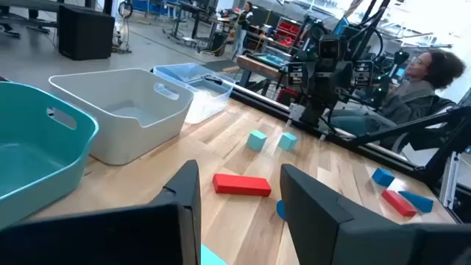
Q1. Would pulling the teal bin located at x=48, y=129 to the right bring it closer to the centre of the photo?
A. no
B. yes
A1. B.

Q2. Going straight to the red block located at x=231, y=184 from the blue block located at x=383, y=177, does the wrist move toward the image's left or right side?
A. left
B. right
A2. A.

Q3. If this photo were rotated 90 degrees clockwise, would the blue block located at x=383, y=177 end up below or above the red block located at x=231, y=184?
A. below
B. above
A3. A.

